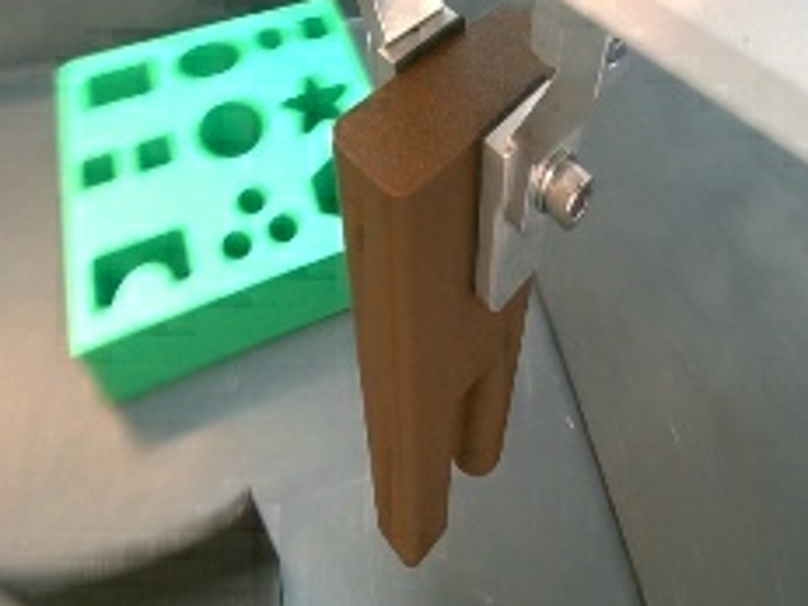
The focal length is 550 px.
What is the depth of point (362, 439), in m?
0.364
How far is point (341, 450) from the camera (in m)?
0.360
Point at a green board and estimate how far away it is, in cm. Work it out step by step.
Position in the image: (204, 222)
Edge pixels: (177, 37), (250, 343)
Apparent span = √((250 − 177)² + (343 − 37)²) = 315 px
True span ≈ 22.9 cm
Distance = focal length × true span / apparent span = 550 × 22.9 / 315 = 40.0 cm
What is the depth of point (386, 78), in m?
0.128
